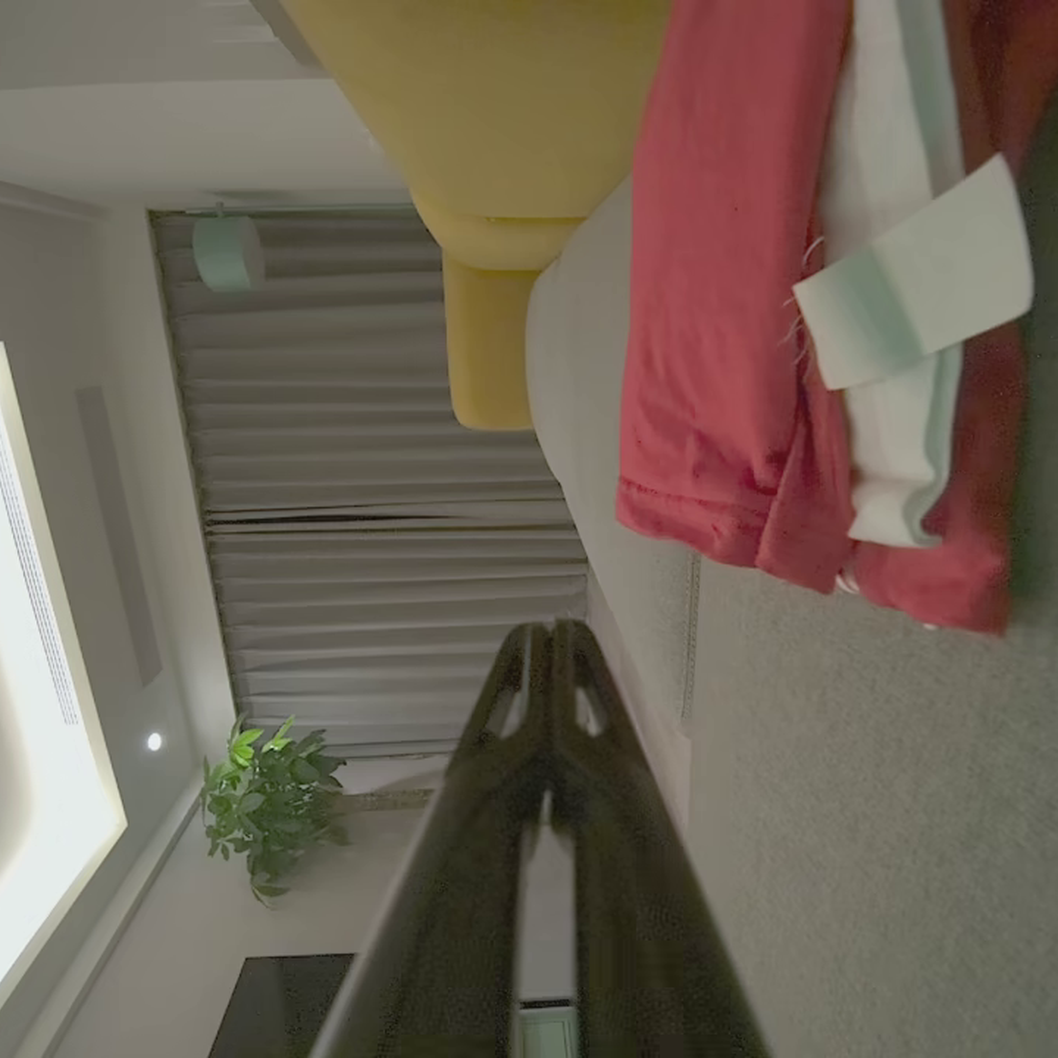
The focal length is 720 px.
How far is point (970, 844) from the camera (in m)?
0.17
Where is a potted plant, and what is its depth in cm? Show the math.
Location: (271, 788)
Edges: (209, 853), (330, 755)
Size in pixels = sqrt((330 - 209)**2 + (853 - 755)**2) = 156 px
True size ~ 76.1 cm
Distance from the camera = focal length * true size / size in pixels = 720 * 76.1 / 156 = 351.2 cm
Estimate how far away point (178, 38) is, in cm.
147.9
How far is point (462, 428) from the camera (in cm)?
367.5
